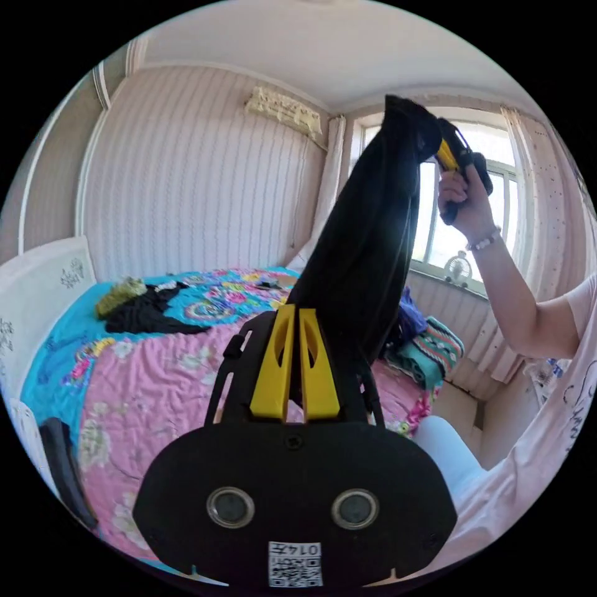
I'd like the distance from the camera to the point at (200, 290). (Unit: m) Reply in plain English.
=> The depth is 1.3 meters.
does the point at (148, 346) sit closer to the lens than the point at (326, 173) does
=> Yep
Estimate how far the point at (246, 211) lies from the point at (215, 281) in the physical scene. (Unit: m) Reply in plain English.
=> Around 1.0 meters, point to point.
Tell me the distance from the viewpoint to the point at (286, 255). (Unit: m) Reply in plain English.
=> I'd estimate 2.6 meters.
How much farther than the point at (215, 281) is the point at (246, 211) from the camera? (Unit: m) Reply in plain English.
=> Estimated 0.4 meters.
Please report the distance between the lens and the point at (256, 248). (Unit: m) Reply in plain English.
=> Maybe 2.2 meters.
